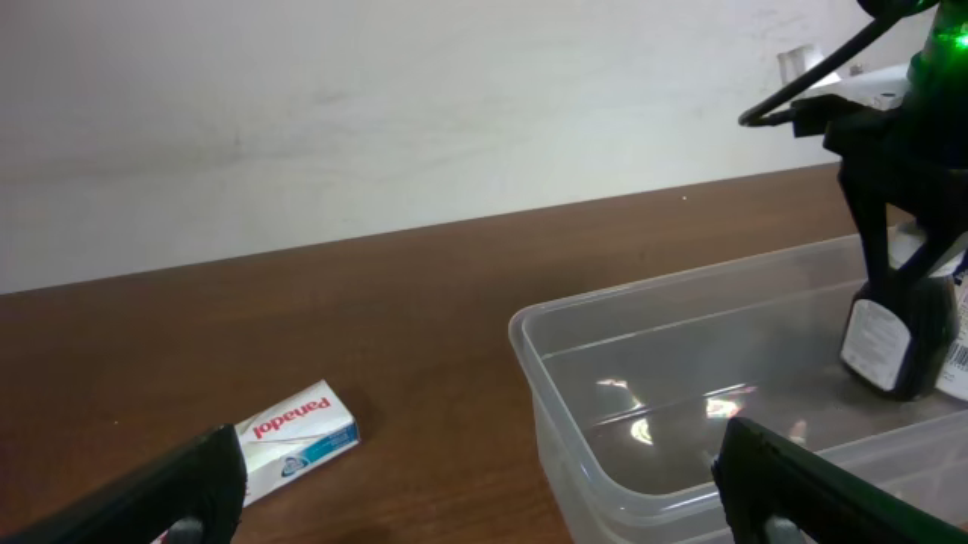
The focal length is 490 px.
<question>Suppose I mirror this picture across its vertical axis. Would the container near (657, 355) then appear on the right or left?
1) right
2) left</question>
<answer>2)</answer>
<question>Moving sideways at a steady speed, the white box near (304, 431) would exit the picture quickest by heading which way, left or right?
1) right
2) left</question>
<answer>2)</answer>
